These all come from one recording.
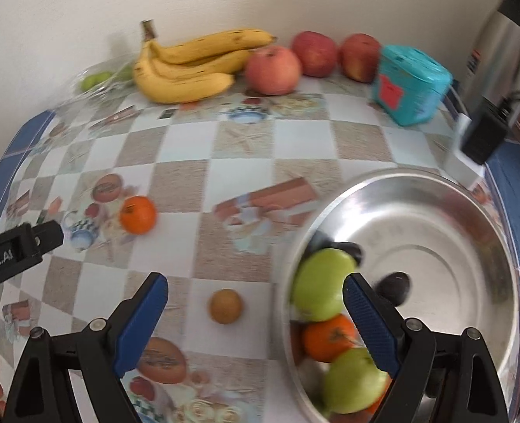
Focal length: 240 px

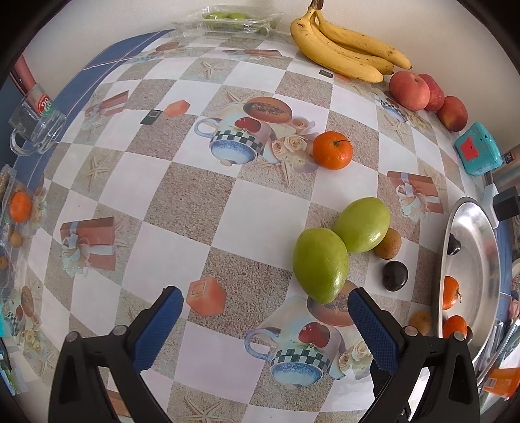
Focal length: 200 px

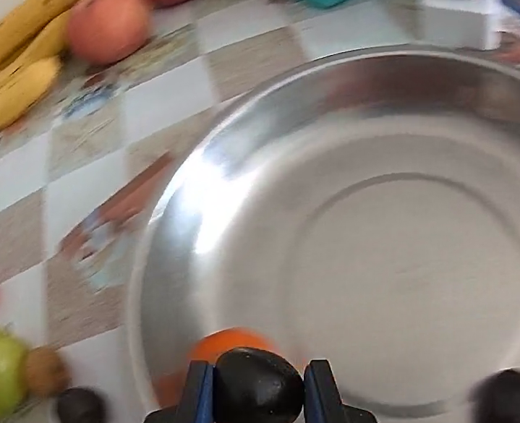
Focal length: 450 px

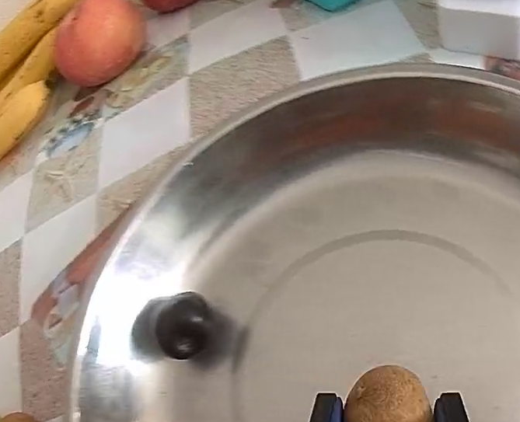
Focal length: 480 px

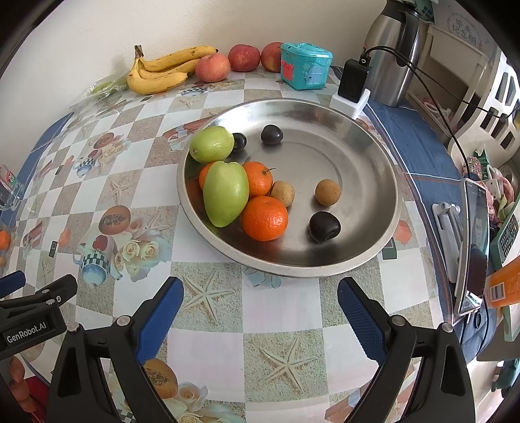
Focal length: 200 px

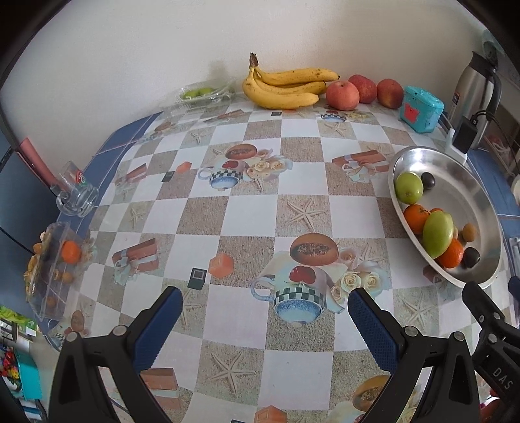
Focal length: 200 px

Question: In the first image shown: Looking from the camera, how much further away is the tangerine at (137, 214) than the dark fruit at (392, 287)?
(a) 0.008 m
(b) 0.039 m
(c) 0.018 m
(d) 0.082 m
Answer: (b) 0.039 m

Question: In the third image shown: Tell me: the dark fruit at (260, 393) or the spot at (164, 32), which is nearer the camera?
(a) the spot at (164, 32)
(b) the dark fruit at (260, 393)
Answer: (b) the dark fruit at (260, 393)

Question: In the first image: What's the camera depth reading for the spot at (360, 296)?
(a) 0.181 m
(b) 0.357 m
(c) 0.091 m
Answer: (c) 0.091 m

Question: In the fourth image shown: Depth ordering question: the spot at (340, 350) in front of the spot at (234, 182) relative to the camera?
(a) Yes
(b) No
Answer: (a) Yes

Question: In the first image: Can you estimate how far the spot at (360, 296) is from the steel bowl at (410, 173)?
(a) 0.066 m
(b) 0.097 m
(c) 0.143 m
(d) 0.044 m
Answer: (c) 0.143 m

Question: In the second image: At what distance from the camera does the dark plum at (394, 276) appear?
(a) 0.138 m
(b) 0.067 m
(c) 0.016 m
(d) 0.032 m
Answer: (a) 0.138 m

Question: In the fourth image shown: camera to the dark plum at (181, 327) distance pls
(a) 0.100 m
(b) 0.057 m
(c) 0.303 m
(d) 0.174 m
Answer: (d) 0.174 m

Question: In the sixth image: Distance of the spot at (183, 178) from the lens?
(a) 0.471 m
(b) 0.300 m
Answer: (b) 0.300 m

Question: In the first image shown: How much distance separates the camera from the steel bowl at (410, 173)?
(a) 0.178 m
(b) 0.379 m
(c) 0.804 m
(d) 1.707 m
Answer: (a) 0.178 m

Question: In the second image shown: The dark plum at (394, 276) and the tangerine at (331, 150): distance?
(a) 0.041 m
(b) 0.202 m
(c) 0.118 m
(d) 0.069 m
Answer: (c) 0.118 m

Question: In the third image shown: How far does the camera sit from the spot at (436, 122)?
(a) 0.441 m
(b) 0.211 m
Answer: (b) 0.211 m

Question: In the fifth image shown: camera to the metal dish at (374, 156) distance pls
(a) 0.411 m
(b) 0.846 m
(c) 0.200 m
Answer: (c) 0.200 m

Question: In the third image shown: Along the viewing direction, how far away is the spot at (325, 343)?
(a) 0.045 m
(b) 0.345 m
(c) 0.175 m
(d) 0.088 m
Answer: (c) 0.175 m

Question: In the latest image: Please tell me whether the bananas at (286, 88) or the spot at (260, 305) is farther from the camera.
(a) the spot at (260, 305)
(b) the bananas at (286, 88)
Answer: (b) the bananas at (286, 88)

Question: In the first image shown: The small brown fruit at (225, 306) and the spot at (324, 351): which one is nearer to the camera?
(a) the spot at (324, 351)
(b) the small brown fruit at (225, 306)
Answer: (a) the spot at (324, 351)

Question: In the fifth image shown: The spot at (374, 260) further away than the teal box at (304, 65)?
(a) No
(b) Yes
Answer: (a) No

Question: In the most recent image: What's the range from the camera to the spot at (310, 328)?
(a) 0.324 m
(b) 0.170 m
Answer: (b) 0.170 m

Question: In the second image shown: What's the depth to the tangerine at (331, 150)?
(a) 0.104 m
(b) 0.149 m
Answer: (b) 0.149 m

